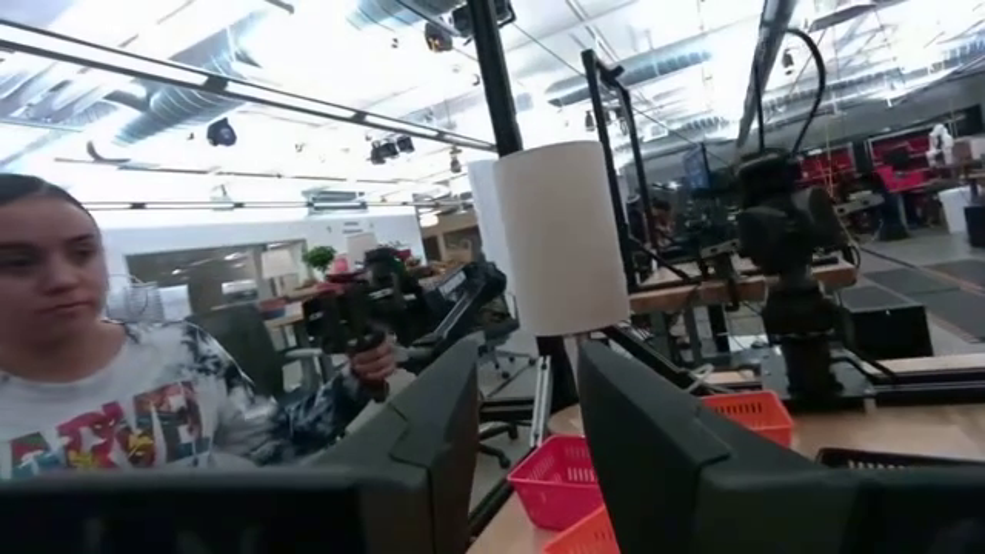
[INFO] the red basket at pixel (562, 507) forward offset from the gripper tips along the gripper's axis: 0.286 m
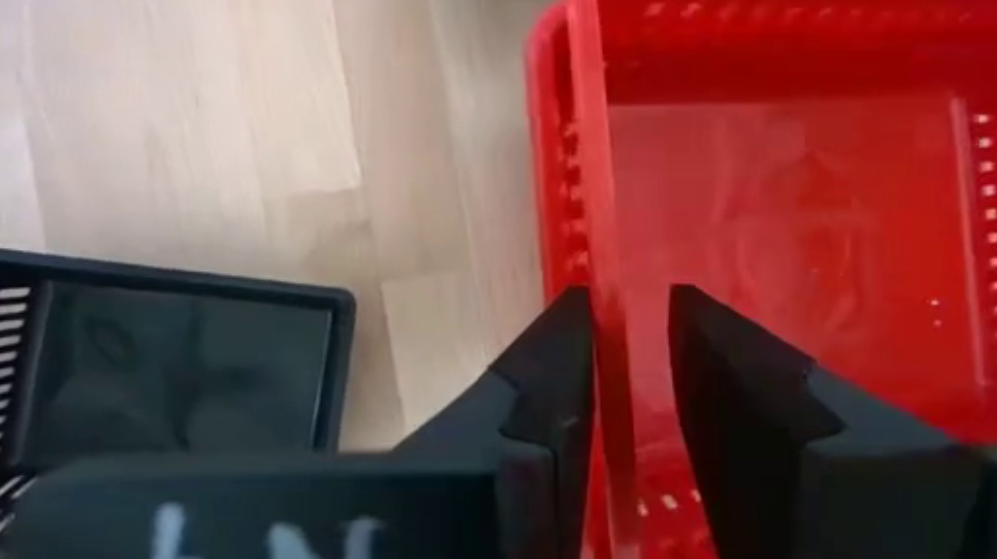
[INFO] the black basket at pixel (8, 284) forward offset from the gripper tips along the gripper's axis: 0.141 m
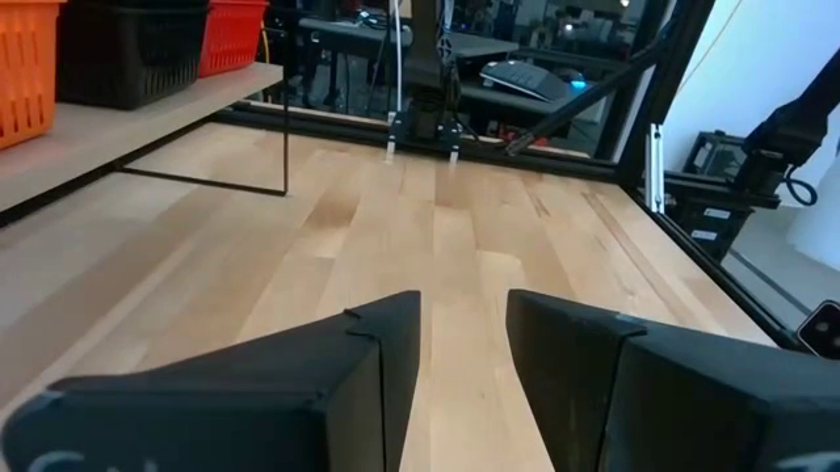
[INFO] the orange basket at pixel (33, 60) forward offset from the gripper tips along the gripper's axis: 0.092 m
